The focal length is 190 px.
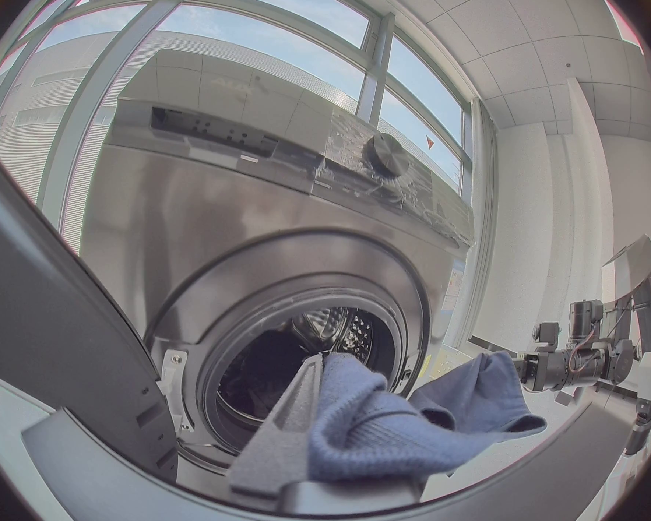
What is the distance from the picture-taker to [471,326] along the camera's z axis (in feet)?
5.807

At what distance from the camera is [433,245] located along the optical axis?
28.2 centimetres

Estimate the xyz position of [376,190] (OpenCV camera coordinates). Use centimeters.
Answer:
(5.9, -8.0, 20.8)

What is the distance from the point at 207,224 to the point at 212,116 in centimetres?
9.4

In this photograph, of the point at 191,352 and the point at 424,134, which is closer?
the point at 191,352

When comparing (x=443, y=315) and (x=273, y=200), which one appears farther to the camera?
(x=443, y=315)

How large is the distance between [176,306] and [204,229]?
7.8 centimetres

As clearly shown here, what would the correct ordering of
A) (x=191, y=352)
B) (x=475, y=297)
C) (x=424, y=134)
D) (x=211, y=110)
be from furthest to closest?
(x=475, y=297), (x=424, y=134), (x=191, y=352), (x=211, y=110)

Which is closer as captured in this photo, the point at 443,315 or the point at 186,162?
the point at 186,162

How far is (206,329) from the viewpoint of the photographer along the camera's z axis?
0.163 metres

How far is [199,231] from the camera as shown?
0.470 ft

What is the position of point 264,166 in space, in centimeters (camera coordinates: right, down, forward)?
(-5.4, -8.4, 15.6)

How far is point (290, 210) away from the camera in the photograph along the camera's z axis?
176mm

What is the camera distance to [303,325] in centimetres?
53.8

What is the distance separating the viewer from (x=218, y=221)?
14.9cm

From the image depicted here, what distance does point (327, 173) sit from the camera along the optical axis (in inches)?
7.05

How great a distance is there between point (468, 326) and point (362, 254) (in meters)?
2.240

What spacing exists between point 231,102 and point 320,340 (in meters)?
0.598

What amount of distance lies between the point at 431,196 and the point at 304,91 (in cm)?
22.6

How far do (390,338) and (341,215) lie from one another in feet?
0.698

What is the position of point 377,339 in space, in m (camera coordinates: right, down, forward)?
(0.094, 0.144, 0.327)

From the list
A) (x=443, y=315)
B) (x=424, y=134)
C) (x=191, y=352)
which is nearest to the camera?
(x=191, y=352)

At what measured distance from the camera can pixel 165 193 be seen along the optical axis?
0.124 metres
